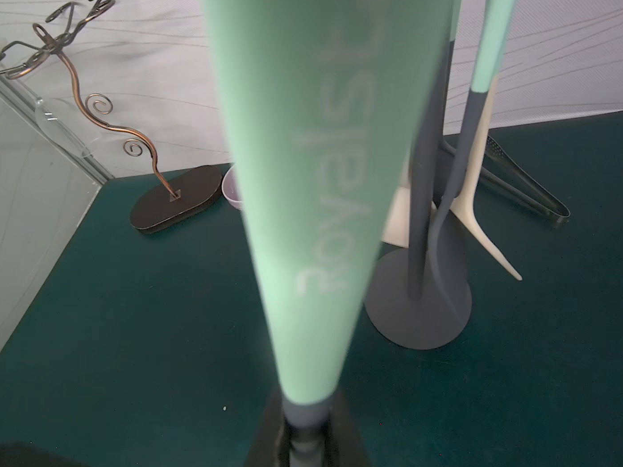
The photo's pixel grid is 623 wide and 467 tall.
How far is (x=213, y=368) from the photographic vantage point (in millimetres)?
441

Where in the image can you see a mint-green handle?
(309, 154)

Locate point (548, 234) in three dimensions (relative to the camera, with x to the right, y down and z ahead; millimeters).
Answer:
(329, 2, 430)

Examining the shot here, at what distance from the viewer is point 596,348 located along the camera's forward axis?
0.35 m

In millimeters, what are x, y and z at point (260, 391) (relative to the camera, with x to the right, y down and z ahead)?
(-70, 200, 408)

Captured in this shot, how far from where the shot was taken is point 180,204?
2.090 feet

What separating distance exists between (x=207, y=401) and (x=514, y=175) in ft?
1.85

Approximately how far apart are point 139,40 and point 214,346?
49.5 centimetres

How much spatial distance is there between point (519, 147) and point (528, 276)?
234 mm

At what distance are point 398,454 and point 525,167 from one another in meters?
0.44

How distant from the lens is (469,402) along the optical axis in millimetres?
347

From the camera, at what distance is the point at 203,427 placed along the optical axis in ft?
1.31

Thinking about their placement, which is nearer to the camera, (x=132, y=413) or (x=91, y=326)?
(x=132, y=413)

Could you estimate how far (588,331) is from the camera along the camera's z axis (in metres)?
0.36

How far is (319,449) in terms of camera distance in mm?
72

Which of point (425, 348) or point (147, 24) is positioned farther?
point (147, 24)

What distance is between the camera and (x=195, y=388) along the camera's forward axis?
0.43 meters

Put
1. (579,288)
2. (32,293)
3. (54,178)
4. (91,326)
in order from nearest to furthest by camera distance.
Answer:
(579,288) → (91,326) → (32,293) → (54,178)
